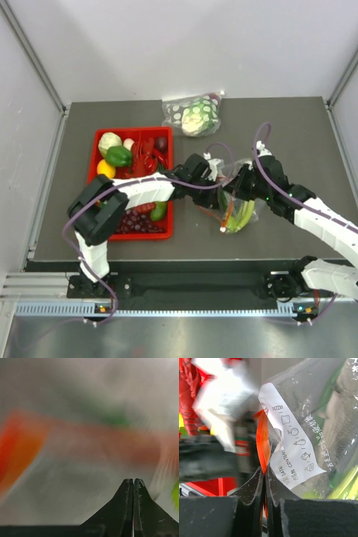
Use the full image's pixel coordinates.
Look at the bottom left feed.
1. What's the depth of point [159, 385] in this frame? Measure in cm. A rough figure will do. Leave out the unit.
18
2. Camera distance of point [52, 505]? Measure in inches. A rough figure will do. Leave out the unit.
7
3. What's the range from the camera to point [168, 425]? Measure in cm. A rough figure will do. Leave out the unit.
19
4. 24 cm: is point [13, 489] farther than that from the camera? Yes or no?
no
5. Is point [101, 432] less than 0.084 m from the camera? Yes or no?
no
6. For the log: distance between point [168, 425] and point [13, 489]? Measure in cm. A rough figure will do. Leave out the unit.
12
